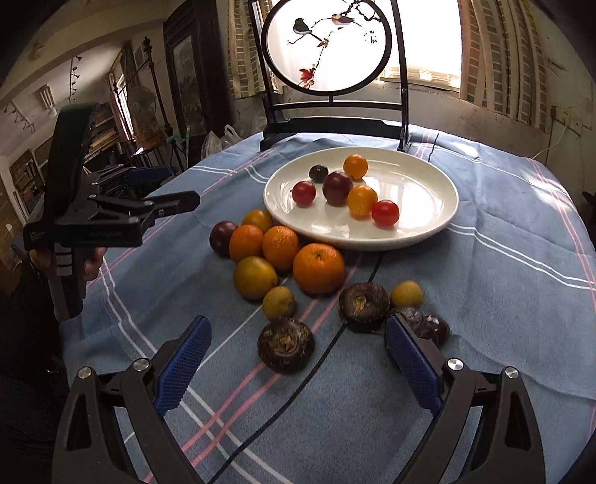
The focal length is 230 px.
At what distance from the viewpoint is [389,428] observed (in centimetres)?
10.7

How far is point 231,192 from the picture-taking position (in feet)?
1.199

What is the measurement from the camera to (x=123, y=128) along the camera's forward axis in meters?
2.551

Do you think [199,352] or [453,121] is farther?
[453,121]

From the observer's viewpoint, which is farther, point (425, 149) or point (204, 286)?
point (425, 149)

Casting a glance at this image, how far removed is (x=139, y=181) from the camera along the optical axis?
200 mm

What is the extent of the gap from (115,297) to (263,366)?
221mm

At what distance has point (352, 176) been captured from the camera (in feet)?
1.057

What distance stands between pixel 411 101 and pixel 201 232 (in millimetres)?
1111

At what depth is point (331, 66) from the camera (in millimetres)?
377

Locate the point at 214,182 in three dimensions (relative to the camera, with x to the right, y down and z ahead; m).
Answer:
(-0.170, -0.142, 0.423)

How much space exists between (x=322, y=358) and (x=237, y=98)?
4.417ft

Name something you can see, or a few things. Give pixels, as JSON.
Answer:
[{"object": "white round plate", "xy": [428, 227]}]

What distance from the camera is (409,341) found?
0.279 feet

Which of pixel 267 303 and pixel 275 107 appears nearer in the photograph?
pixel 267 303

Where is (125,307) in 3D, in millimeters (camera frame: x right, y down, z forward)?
(-205, 64, 207)

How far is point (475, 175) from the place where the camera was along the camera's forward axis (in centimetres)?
32.7

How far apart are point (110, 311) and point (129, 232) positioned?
17.2 centimetres
